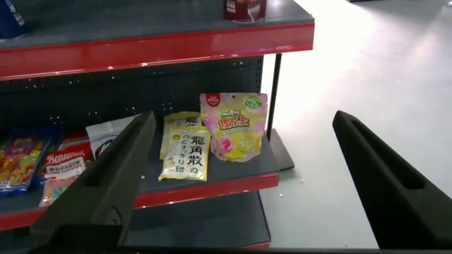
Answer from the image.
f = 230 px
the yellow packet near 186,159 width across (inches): 4.8
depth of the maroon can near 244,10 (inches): 13.1
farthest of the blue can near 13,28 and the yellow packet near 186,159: yellow packet
